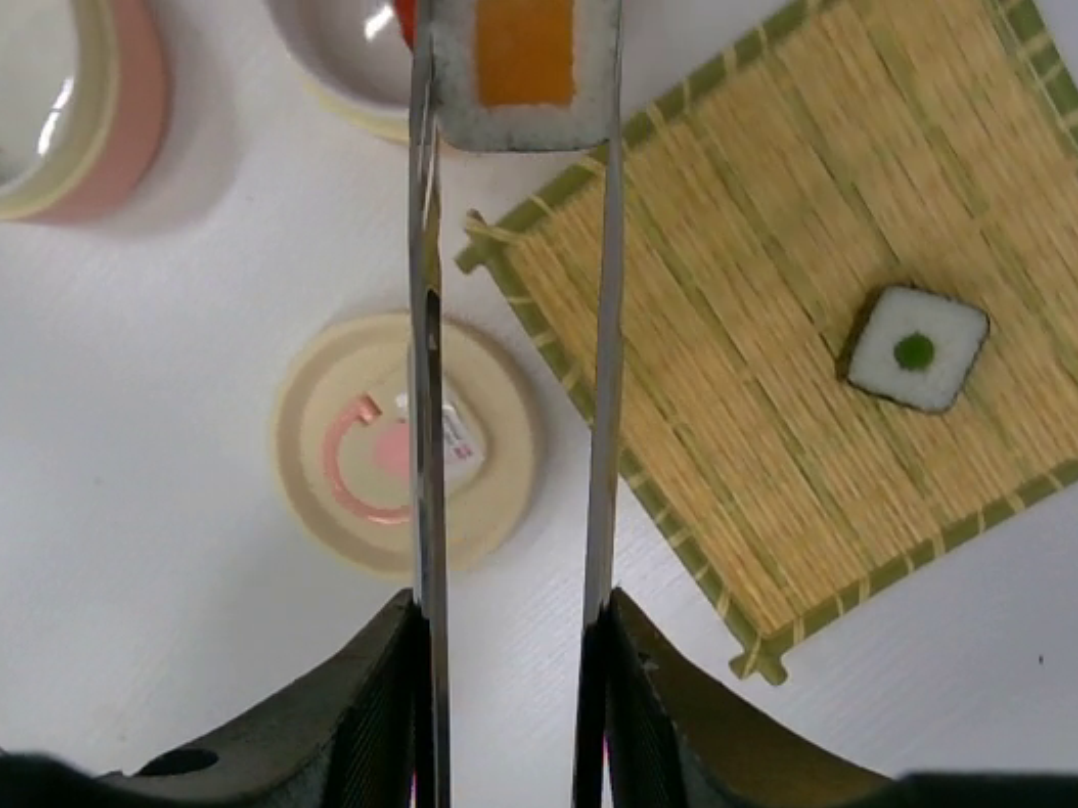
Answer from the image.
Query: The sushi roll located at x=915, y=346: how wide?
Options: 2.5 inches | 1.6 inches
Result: 1.6 inches
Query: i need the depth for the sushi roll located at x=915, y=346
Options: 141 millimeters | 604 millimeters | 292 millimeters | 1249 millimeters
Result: 292 millimeters
